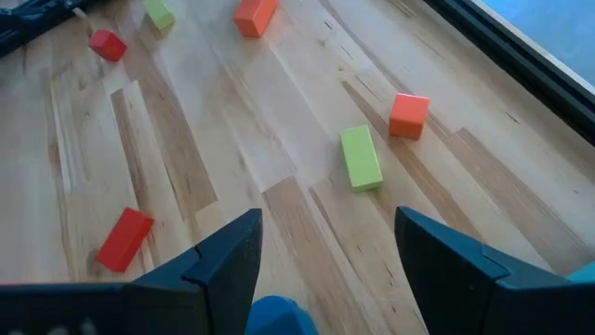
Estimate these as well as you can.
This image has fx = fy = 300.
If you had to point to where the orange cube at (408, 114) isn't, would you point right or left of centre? Left
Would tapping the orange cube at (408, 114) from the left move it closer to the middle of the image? No
